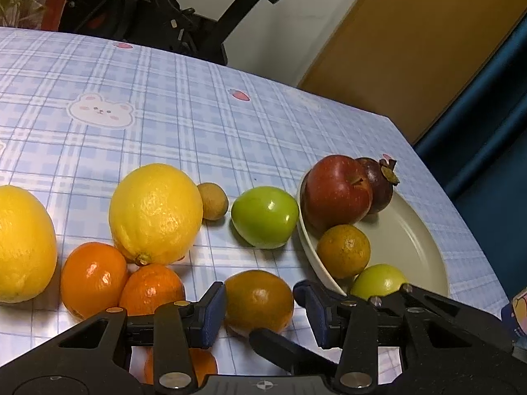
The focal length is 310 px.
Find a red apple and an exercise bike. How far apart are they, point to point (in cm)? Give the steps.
Red apple: at (338, 189), depth: about 23.3 cm
Exercise bike: at (105, 5), depth: about 77.5 cm
Difference in the image plane: about 94.1 cm
Depth difference = 77.5 - 23.3 = 54.2 cm
Distance = sqrt(difference in the image plane^2 + depth difference^2) = sqrt(94.1^2 + 54.2^2) = 108.6 cm
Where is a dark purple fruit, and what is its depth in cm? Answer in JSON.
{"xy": [381, 177], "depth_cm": 28.0}
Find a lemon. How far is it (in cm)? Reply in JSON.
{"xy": [155, 207], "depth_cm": 14.9}
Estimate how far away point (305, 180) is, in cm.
25.9
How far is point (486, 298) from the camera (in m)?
0.363
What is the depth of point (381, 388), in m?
0.056
